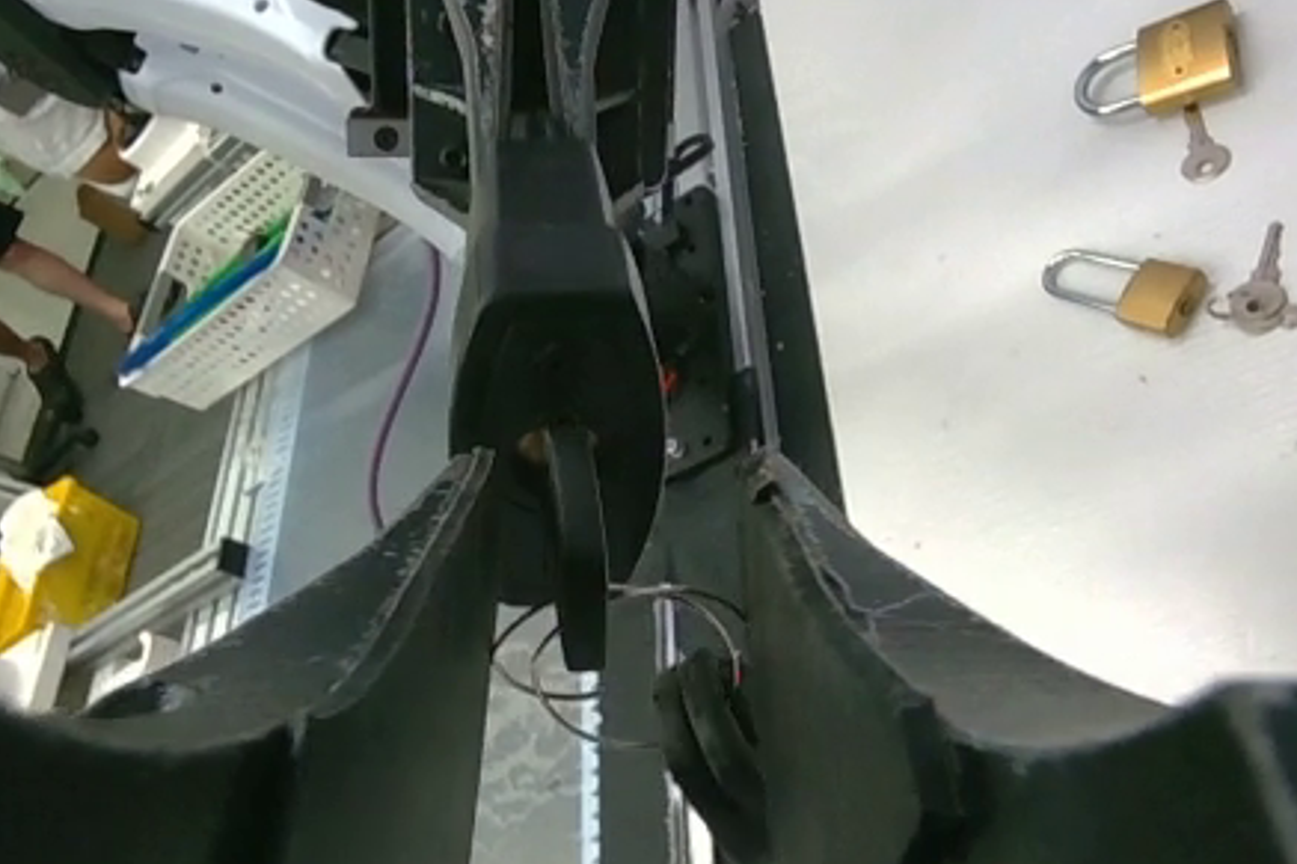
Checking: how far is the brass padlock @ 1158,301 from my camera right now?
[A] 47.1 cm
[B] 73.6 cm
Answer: A
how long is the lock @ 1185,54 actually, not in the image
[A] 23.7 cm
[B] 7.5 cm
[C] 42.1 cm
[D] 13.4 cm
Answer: B
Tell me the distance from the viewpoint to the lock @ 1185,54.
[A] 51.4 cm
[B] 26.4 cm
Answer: A
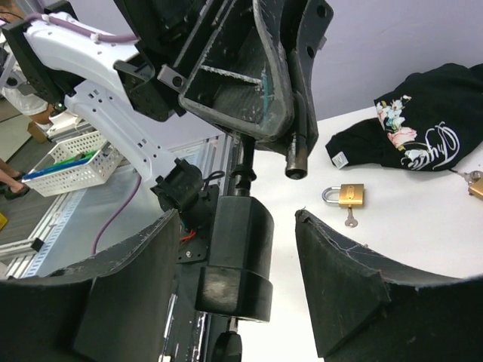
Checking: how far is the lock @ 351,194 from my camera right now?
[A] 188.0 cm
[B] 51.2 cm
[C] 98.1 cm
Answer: B
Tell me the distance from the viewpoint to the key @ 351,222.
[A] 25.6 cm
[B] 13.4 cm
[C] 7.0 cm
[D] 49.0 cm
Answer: D
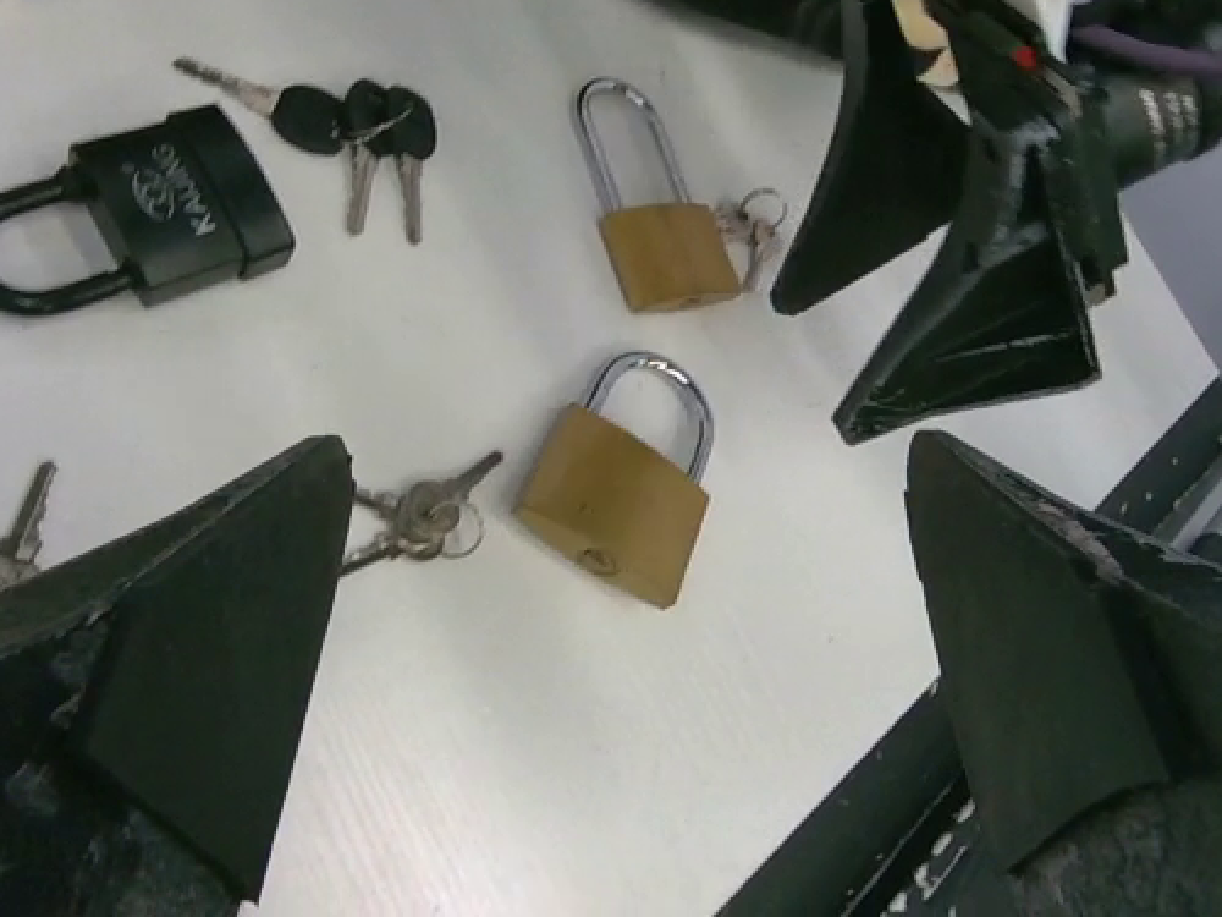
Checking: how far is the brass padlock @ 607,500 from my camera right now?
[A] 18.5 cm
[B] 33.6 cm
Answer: B
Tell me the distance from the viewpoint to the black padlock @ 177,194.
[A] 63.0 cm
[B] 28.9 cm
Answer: B
